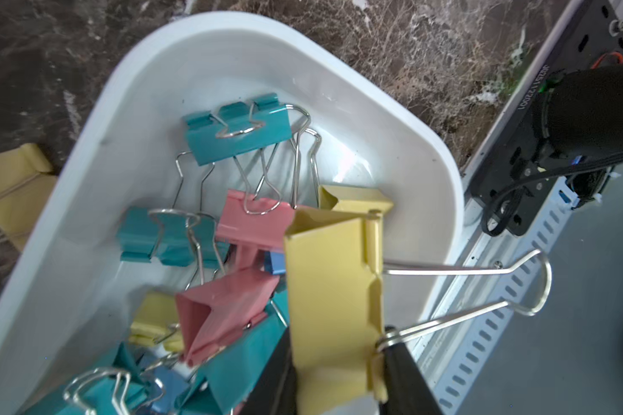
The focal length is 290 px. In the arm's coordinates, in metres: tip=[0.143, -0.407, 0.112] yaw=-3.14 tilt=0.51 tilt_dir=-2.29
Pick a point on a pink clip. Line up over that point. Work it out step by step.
Pink clip: pixel (219, 306)
Spot straight below the gripper: (341, 340)
Error right in the image ≈ -0.039 m
Error up in the image ≈ -0.002 m
Image right, in the arm's axes = (cos(yaw), sin(yaw)) = (cos(-3.14), sin(-3.14)) = (-1.000, -0.002)
Image up, in the arm's axes = (-sin(yaw), cos(yaw)) = (0.002, -1.000)
Move = error right × image right + error up × image up = -0.039 × (-1.000, -0.002) + (-0.002) × (0.002, -1.000) = (0.039, 0.002) m
New position = tip + move = (0.143, -0.407) + (0.039, 0.002) = (0.182, -0.405) m
Length of the move = √(0.039² + 0.002²) = 0.039 m
Lined up before the move (within 0.02 m)? 0.039 ≥ 0.02, so no
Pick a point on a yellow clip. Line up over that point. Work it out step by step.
Yellow clip: pixel (332, 244)
Spot straight below the gripper: (341, 340)
Error right in the image ≈ -0.009 m
Error up in the image ≈ 0.036 m
Image right, in the arm's axes = (cos(yaw), sin(yaw)) = (cos(-3.14), sin(-3.14)) = (-1.000, -0.002)
Image up, in the arm's axes = (-sin(yaw), cos(yaw)) = (0.002, -1.000)
Move = error right × image right + error up × image up = -0.009 × (-1.000, -0.002) + 0.036 × (0.002, -1.000) = (0.009, -0.036) m
New position = tip + move = (0.143, -0.407) + (0.009, -0.036) = (0.152, -0.443) m
Length of the move = √(0.009² + (-0.036)²) = 0.037 m
Lined up before the move (within 0.02 m)? 0.037 ≥ 0.02, so no
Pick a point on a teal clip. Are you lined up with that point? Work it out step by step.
Teal clip: pixel (227, 377)
Spot straight below the gripper: (341, 340)
Error right in the image ≈ -0.037 m
Error up in the image ≈ -0.030 m
Image right, in the arm's axes = (cos(yaw), sin(yaw)) = (cos(-3.14), sin(-3.14)) = (-1.000, -0.002)
Image up, in the arm's axes = (-sin(yaw), cos(yaw)) = (0.002, -1.000)
Move = error right × image right + error up × image up = -0.037 × (-1.000, -0.002) + (-0.030) × (0.002, -1.000) = (0.037, 0.030) m
New position = tip + move = (0.143, -0.407) + (0.037, 0.030) = (0.180, -0.377) m
Length of the move = √(0.037² + 0.030²) = 0.048 m
Lined up (within 0.02 m)? 0.048 ≥ 0.02, so no
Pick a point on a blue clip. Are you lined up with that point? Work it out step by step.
Blue clip: pixel (253, 125)
Spot straight below the gripper: (341, 340)
Error right in the image ≈ -0.022 m
Error up in the image ≈ 0.071 m
Image right, in the arm's axes = (cos(yaw), sin(yaw)) = (cos(-3.14), sin(-3.14)) = (-1.000, -0.002)
Image up, in the arm's axes = (-sin(yaw), cos(yaw)) = (0.002, -1.000)
Move = error right × image right + error up × image up = -0.022 × (-1.000, -0.002) + 0.071 × (0.002, -1.000) = (0.022, -0.071) m
New position = tip + move = (0.143, -0.407) + (0.022, -0.071) = (0.165, -0.478) m
Length of the move = √(0.022² + (-0.071)²) = 0.074 m
Lined up (within 0.02 m)? 0.074 ≥ 0.02, so no
